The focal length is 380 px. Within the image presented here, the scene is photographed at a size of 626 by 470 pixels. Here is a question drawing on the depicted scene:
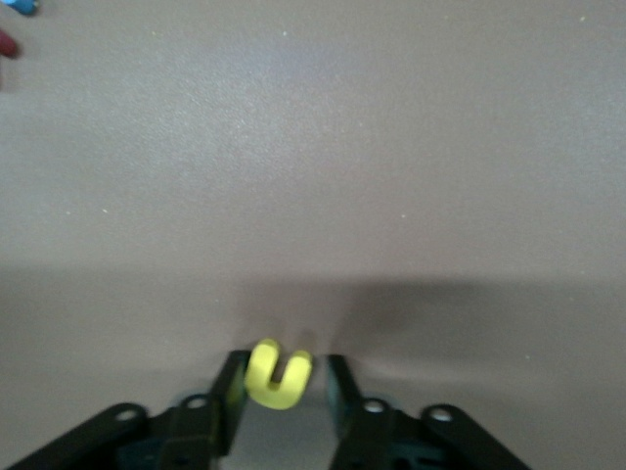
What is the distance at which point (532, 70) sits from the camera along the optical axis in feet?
0.474

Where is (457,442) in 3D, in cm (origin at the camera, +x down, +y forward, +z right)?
(5.4, 9.8, 3.7)

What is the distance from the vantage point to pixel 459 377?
154mm

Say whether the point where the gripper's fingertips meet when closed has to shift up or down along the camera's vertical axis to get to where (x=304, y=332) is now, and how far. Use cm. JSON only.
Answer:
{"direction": "up", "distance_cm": 2.0}

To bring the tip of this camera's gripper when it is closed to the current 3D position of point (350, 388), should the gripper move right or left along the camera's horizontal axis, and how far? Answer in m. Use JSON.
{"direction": "right", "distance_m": 0.023}

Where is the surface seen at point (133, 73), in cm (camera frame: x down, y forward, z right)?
(-6.6, 15.2, -7.4)

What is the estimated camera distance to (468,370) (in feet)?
0.503

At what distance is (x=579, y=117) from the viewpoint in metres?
0.145

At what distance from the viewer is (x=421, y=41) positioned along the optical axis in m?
0.146

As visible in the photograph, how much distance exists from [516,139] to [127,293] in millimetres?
169

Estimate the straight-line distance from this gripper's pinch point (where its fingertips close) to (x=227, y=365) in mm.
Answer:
32

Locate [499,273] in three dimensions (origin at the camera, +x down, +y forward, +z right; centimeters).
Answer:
(1.5, 15.0, 7.3)

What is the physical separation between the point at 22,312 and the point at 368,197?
6.09 inches

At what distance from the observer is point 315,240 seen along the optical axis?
0.501ft

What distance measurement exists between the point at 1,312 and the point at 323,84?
16.6cm

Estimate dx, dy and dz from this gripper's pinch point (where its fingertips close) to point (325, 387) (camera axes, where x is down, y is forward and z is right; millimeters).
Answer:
(3, -7, 15)

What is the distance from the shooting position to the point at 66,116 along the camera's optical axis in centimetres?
15.4

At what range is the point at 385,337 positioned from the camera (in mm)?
154

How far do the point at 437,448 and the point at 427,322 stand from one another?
6.0cm

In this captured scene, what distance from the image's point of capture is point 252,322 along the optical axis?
15.6 centimetres

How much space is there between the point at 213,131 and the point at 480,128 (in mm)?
105

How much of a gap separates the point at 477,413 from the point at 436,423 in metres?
0.063
